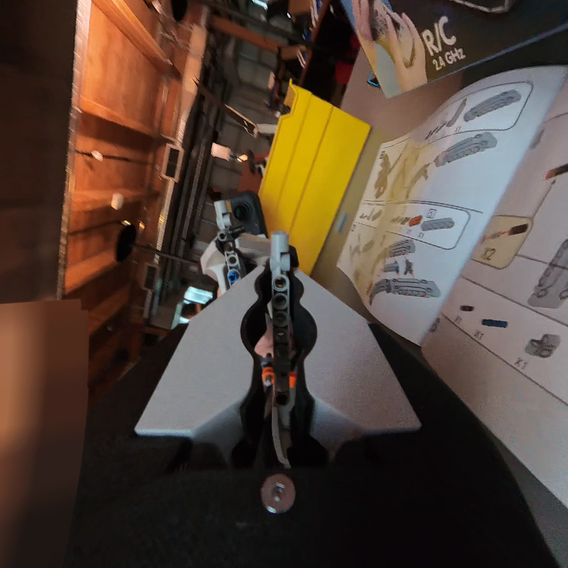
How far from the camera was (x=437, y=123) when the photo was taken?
16.6 centimetres

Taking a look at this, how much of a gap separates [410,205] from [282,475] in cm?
15.7

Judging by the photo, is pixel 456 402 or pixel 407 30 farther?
pixel 407 30

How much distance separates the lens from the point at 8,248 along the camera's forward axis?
104.15 inches

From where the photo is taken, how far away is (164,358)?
0.08 metres

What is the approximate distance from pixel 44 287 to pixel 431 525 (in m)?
3.71

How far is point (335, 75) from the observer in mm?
3977

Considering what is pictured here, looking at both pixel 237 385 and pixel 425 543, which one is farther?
pixel 237 385

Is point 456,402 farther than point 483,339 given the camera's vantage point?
No

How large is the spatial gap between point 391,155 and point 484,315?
192 mm

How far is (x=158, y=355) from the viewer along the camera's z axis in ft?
0.27

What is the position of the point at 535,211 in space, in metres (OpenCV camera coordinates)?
(0.087, -0.024, 0.101)

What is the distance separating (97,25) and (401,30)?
18.620 feet

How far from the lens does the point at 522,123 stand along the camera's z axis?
120 millimetres

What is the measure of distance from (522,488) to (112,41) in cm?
618.5

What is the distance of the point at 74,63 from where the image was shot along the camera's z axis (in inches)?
89.58

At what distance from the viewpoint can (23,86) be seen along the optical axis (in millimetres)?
2274

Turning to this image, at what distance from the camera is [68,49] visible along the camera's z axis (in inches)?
88.02

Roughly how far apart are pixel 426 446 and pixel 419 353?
0.10 metres

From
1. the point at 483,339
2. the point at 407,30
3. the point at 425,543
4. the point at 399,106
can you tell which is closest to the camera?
the point at 425,543

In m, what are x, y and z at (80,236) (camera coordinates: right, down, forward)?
(-3.390, -0.775, 4.876)

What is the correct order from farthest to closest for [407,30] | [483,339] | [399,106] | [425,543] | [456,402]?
1. [399,106]
2. [407,30]
3. [483,339]
4. [456,402]
5. [425,543]

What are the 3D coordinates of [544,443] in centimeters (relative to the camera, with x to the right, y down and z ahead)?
(7.2, 4.5, 7.9)
